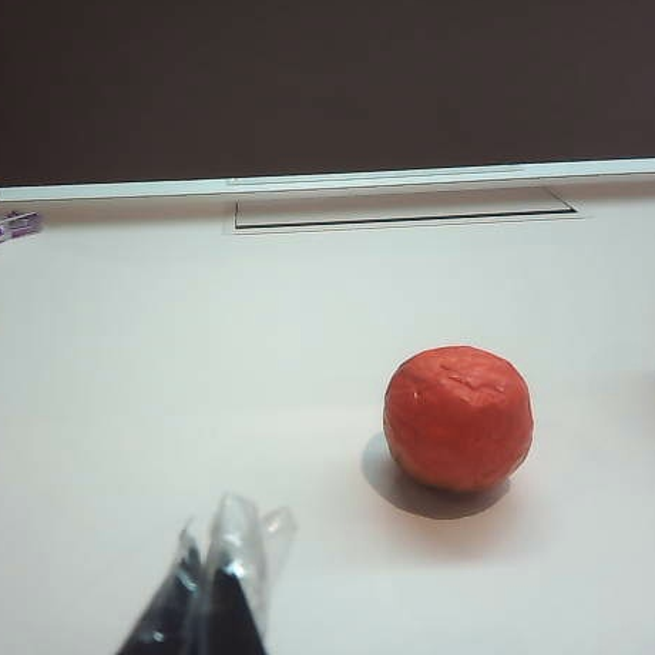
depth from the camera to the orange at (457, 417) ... 30 cm
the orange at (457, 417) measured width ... 7 cm
